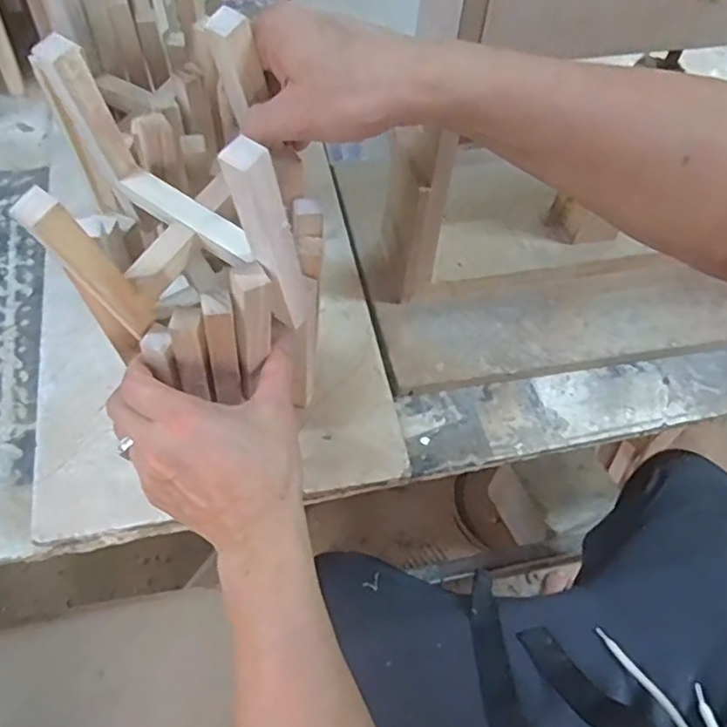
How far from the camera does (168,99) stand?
0.488m

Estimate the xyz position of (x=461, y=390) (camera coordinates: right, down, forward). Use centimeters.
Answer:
(9.0, 2.5, 60.0)

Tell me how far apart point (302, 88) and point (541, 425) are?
0.365 metres

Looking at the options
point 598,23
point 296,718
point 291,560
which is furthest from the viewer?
point 598,23

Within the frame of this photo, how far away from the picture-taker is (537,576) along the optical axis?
1136 mm

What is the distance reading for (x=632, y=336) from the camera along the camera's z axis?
626 mm

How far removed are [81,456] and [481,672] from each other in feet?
1.234

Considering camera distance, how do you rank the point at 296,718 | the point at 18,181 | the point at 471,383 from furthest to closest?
the point at 18,181, the point at 471,383, the point at 296,718

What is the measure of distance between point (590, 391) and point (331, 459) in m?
0.253

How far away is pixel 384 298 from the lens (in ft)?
2.072

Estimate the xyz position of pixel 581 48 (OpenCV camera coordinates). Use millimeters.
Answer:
(147, -212, 437)

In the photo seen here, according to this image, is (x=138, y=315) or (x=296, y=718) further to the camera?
(x=138, y=315)

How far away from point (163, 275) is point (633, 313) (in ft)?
1.470

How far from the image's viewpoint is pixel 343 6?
0.956m

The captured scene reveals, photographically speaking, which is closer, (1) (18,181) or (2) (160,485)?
(2) (160,485)

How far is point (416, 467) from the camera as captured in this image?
55.5 cm

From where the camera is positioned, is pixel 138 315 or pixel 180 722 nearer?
pixel 138 315

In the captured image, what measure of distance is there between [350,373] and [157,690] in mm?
366

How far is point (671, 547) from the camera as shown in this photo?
0.637 meters

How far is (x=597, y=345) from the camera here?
0.618 m

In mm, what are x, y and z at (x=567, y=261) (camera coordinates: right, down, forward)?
(203, -101, 649)

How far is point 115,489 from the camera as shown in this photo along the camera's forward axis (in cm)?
51.4

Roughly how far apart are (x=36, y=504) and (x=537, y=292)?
481 millimetres
